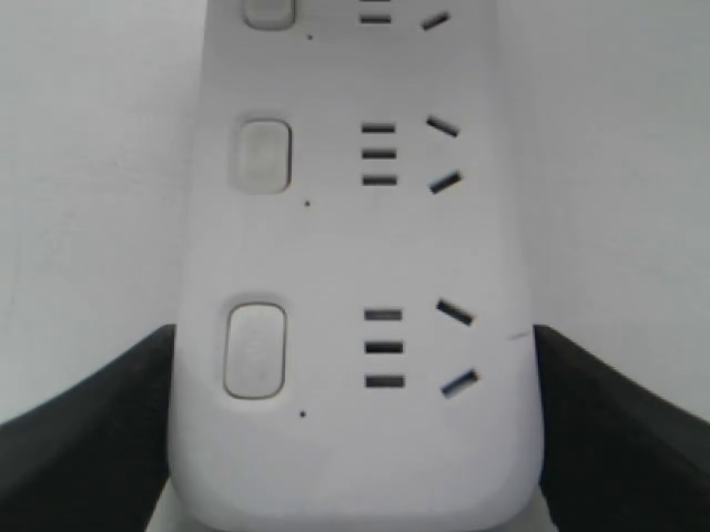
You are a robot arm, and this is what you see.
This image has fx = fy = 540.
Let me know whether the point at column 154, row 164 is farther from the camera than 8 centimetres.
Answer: yes
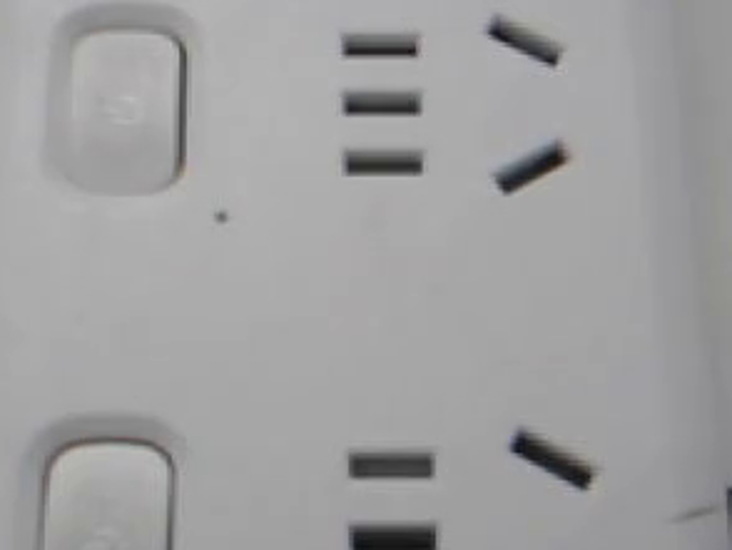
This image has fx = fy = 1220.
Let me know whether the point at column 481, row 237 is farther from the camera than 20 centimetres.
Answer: no
